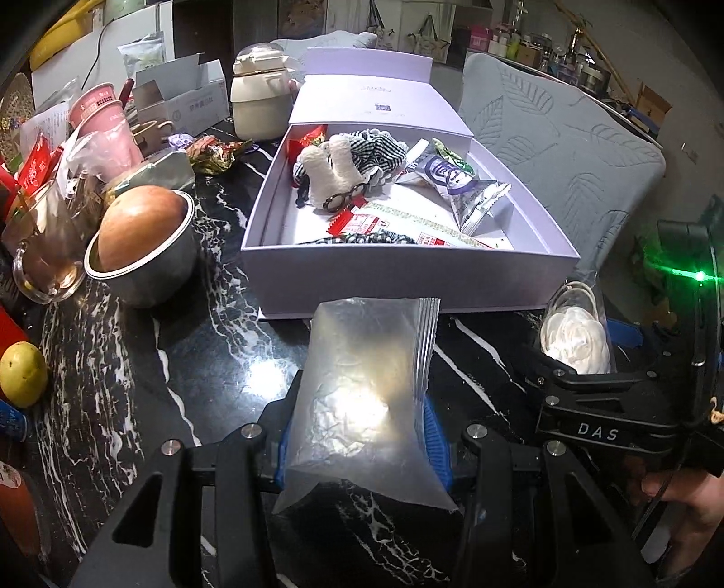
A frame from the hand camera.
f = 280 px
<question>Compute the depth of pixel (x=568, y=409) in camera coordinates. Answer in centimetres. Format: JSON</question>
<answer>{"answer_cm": 10}</answer>
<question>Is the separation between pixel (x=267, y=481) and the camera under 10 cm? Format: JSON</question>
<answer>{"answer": true}</answer>
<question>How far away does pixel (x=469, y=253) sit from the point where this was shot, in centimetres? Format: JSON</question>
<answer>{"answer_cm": 14}</answer>
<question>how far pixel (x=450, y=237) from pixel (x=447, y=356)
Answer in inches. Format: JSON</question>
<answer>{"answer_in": 4}</answer>
